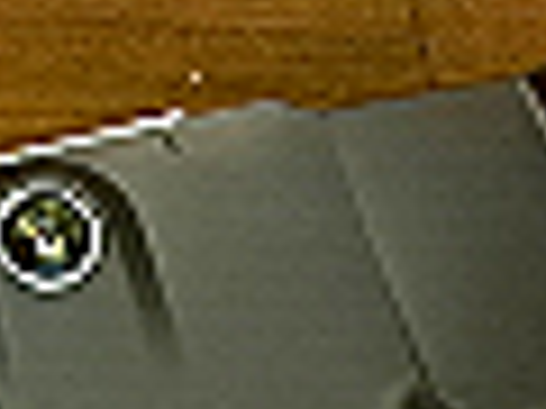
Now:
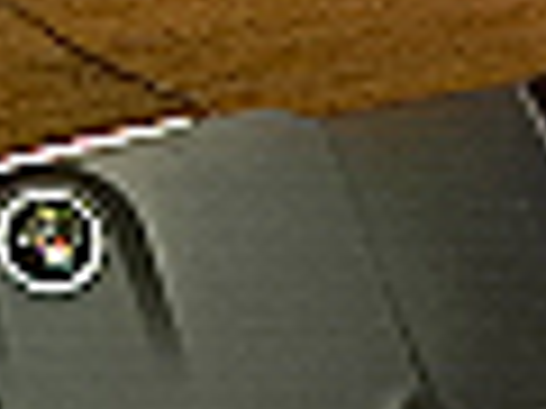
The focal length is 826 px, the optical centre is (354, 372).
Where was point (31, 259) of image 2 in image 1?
moved
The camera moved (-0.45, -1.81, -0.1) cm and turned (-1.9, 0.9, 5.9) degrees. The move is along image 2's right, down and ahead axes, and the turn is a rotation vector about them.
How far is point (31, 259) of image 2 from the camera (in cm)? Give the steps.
In image 1: it moved, so can't triangulate
Depth ~ 43.2 cm
